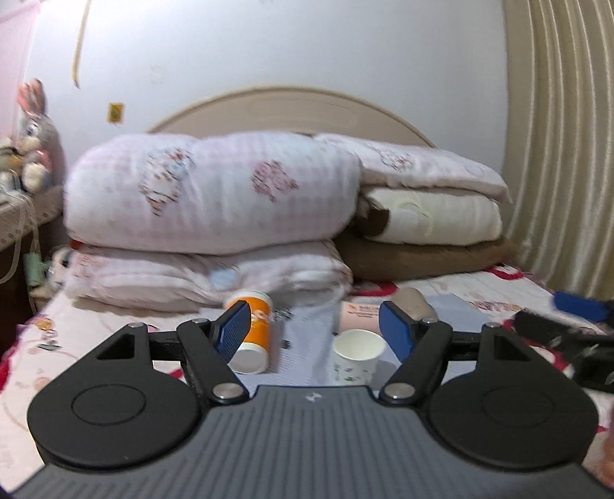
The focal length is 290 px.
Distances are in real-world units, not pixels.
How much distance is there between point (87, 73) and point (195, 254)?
1.082 metres

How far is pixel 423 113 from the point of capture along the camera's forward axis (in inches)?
43.55

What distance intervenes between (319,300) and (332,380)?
220 millimetres

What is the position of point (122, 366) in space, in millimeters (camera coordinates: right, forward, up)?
(-50, 63, -32)

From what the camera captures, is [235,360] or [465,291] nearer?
[235,360]

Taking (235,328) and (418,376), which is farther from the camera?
(235,328)

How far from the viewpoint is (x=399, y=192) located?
718mm

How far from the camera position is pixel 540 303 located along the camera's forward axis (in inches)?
25.29

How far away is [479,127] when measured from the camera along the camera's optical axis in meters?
1.161

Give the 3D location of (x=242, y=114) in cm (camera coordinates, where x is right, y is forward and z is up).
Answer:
(-22.9, 94.3, 47.4)

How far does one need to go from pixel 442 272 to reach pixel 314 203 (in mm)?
475

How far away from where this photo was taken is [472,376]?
2.42 inches

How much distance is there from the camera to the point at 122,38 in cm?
79.2

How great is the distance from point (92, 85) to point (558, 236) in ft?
6.902

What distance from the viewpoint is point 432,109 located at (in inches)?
43.48

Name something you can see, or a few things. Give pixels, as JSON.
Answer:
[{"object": "bed", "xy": [484, 305]}]

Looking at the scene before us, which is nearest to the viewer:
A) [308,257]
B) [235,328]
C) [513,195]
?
[235,328]

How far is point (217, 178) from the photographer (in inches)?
19.76
